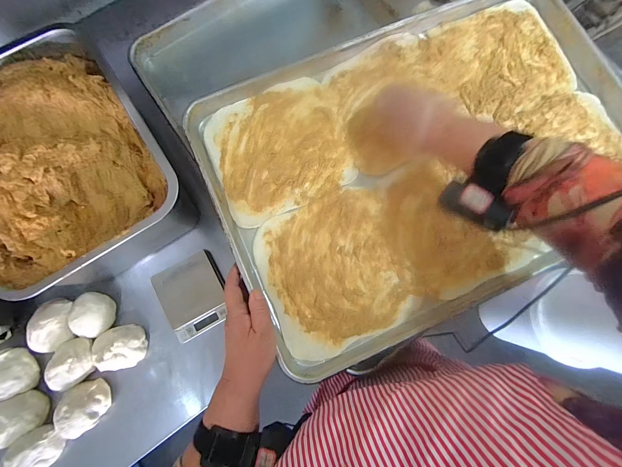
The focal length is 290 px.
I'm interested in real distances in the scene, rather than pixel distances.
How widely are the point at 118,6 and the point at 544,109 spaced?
88.5 cm

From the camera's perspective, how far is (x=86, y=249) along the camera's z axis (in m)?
0.379

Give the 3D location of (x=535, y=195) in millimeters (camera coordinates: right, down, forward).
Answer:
(210, -35, 271)

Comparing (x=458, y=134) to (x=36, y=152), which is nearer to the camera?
(x=458, y=134)

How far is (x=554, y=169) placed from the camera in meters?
0.263

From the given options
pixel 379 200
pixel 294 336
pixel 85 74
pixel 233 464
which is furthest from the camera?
pixel 85 74

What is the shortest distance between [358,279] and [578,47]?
500 millimetres

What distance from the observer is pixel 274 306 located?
37.6 centimetres

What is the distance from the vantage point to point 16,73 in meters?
0.419

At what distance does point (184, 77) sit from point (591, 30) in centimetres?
186.2

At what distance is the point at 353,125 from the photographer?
42.9cm

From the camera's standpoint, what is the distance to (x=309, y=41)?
51.2 centimetres

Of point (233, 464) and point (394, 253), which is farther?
point (394, 253)

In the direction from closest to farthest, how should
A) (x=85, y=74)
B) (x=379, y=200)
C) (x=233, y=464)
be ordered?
1. (x=233, y=464)
2. (x=379, y=200)
3. (x=85, y=74)

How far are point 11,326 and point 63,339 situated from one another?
84mm

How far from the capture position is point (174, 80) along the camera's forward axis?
0.475 metres

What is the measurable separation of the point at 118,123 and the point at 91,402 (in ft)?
1.403

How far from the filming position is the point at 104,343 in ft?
1.495

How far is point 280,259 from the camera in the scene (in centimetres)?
38.6

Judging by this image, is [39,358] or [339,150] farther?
[39,358]

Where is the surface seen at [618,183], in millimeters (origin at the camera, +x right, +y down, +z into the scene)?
(254, -41, 240)

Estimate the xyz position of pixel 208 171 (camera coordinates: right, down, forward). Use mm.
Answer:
(-139, -84, 394)

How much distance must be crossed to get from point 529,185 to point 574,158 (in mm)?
39
